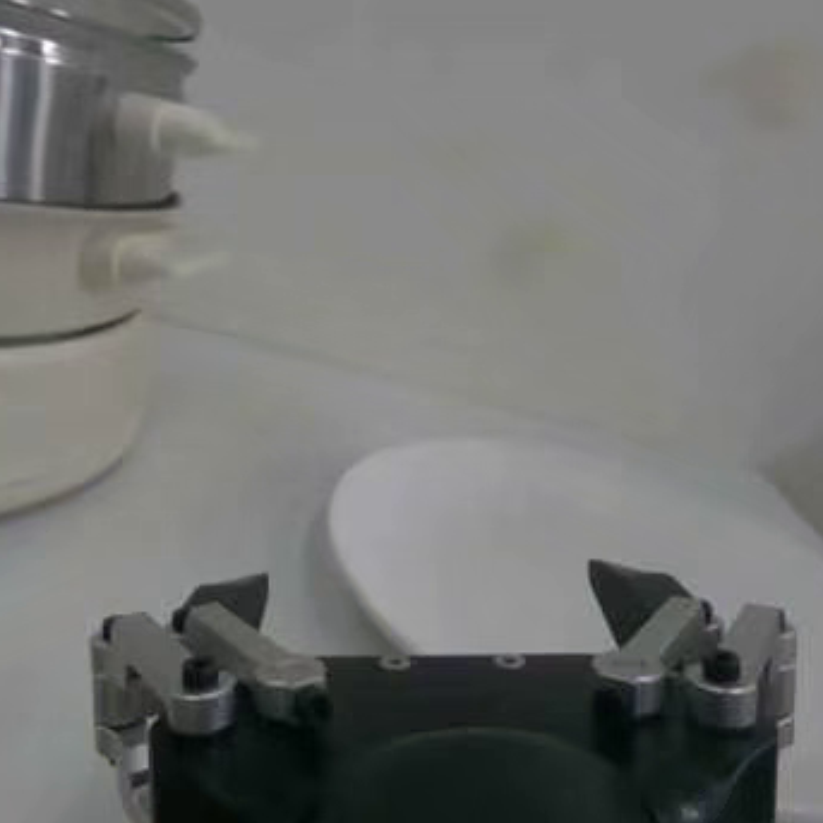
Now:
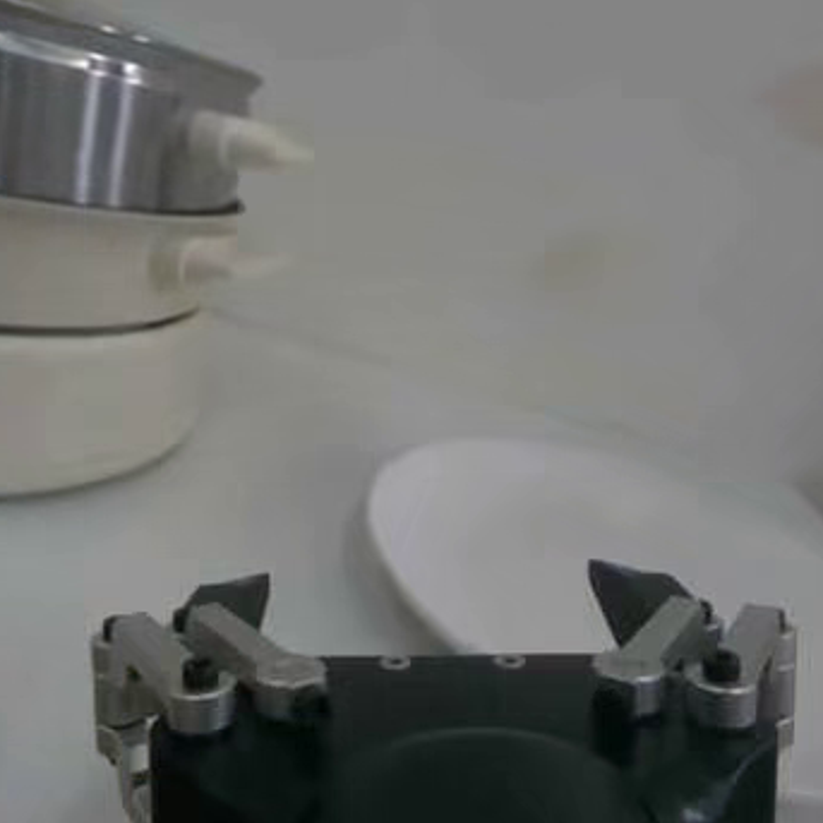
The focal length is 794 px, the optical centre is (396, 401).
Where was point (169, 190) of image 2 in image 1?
[97, 182]
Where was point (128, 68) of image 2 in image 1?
[45, 46]
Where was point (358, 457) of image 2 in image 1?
[316, 464]
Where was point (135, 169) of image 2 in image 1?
[57, 159]
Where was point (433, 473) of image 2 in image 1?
[396, 479]
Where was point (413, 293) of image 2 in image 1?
[367, 291]
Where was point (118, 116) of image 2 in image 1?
[36, 100]
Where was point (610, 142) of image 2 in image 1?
[564, 130]
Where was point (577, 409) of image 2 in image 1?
[539, 404]
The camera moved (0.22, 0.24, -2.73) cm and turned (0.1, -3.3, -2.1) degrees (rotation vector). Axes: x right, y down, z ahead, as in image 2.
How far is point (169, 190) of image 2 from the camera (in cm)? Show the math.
Match in image 1: (97, 182)
Lens distortion: small
Without the rotation = (97, 182) rotated by (-0.1, 3.3, 2.1) degrees = (156, 178)
Disparity in x = 156 - 169 = -13 px
Pixels from centre = 156 - 396 = -240 px
Depth = (focal length · move right - pixels from centre · move ahead) / disparity = (794 · 0.22 - (-240) · (-2.73)) / (-13) = (174.68 - 655.2) / (-13) = -480.52 / (-13) = 37.0 cm
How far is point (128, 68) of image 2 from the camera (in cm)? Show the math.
Match in image 1: (45, 46)
Lens distortion: small
Without the rotation = (45, 46) rotated by (-0.1, 3.3, 2.1) degrees = (111, 44)
Disparity in y = 44 - 68 = -24 px
Pixels from centre = 44 - 401 = -357 px
Depth = (focal length · move down - pixels from centre · move ahead) / disparity = (794 · 0.24 - (-357) · (-2.73)) / (-24) = (190.56 - 974.61) / (-24) = -784.05 / (-24) = 32.7 cm
